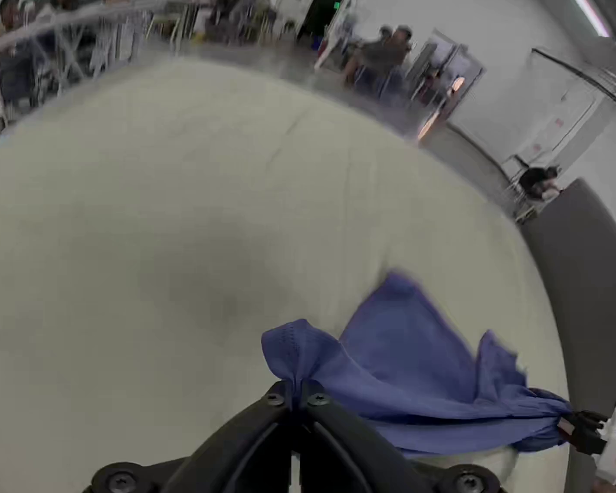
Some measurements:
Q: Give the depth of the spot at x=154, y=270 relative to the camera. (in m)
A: 0.239 m.
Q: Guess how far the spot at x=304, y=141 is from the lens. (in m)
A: 0.534 m.
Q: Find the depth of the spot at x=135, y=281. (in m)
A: 0.223 m.
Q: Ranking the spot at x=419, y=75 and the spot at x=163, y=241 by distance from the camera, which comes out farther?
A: The spot at x=419, y=75.
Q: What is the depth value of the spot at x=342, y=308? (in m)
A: 0.306 m.
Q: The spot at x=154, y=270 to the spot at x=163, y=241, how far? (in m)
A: 0.041 m.
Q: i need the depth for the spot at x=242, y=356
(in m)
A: 0.225 m.
